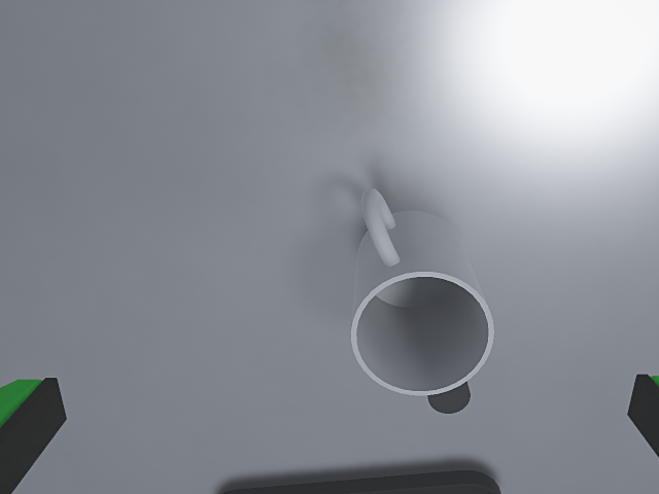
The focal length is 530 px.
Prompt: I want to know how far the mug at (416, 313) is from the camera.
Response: 39.4 cm.

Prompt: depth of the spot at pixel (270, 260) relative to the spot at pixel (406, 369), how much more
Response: 7.6 cm.

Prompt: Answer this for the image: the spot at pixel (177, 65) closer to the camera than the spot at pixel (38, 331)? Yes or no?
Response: Yes.

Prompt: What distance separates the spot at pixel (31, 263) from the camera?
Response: 41.9 cm.

